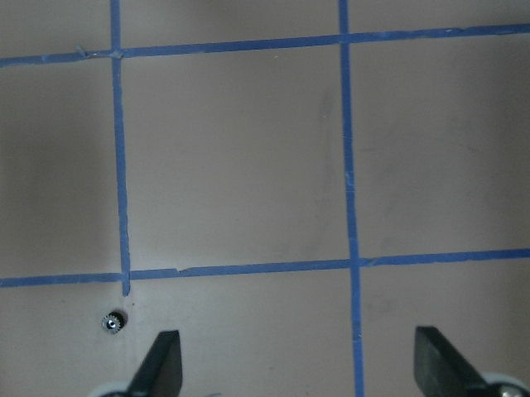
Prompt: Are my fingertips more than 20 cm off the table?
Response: yes

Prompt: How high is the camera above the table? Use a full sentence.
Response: The camera is 41.2 cm above the table.

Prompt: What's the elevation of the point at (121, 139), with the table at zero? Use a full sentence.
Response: Relative to the table, the height of the point at (121, 139) is 0.0 cm.

